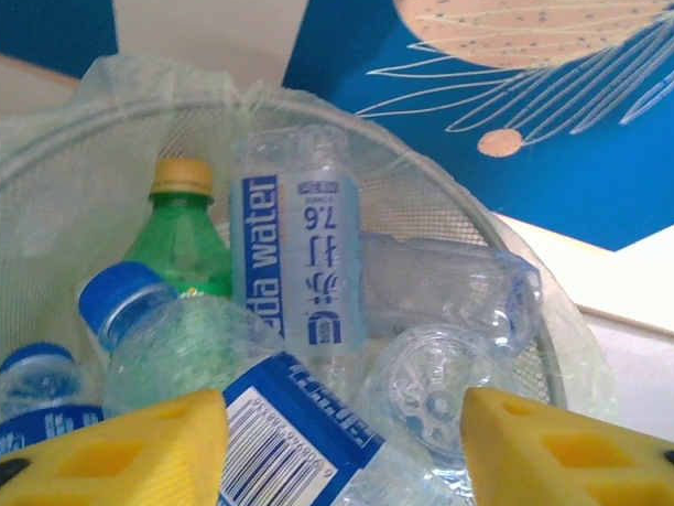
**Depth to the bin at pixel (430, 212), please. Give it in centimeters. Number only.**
22.4

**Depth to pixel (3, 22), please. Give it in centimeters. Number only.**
31.2

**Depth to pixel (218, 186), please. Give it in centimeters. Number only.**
22.9

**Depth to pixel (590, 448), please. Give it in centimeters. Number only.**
7.1

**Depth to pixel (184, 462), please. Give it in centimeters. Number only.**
7.2

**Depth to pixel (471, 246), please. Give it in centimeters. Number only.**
21.4

